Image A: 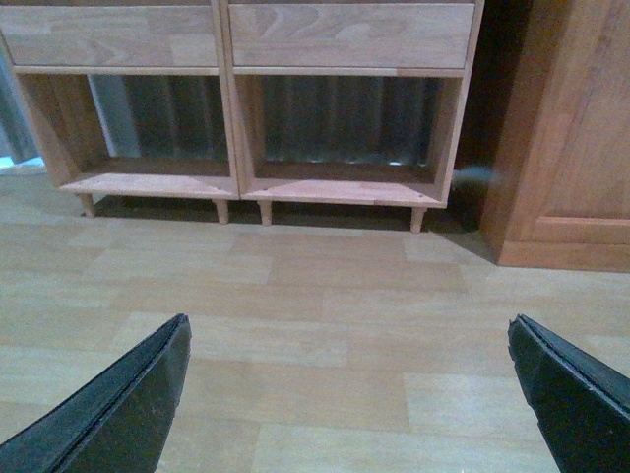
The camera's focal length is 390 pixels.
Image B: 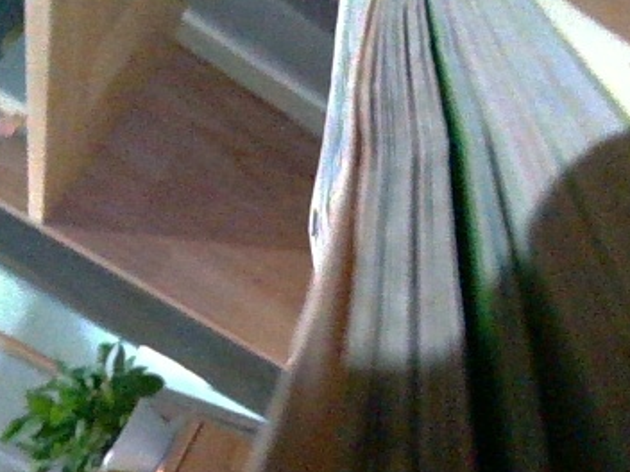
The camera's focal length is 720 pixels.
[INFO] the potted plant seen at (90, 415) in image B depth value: 157.0 centimetres.
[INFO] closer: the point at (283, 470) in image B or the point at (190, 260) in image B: The point at (283, 470) in image B.
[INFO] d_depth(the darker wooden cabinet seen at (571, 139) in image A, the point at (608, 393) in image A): 80.5 centimetres.
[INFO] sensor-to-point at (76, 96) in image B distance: 62.4 centimetres.
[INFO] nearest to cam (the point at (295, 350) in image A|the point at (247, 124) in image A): The point at (295, 350) in image A.
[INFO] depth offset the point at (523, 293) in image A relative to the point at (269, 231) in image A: -23.3 centimetres.
